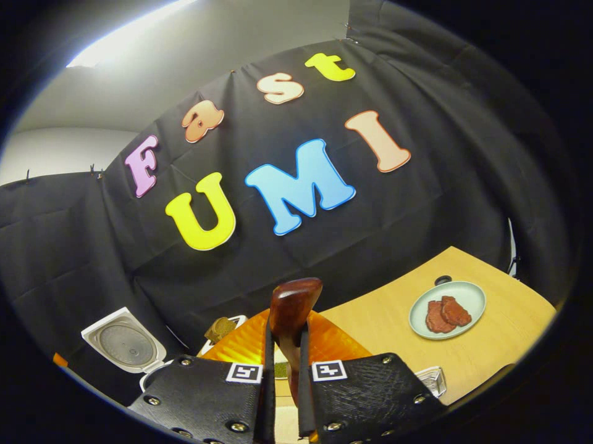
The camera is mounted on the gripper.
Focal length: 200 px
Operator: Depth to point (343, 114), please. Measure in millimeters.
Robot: Approximately 713mm.
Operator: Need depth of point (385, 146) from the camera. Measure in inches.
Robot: Roughly 27.4in from the viewpoint.
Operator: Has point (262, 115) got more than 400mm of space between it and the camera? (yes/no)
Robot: yes
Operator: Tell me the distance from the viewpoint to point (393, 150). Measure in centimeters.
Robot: It's 69.1cm away.
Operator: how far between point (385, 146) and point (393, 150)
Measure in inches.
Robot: It comes to 1.5in.
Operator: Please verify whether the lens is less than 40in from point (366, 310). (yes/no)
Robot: yes
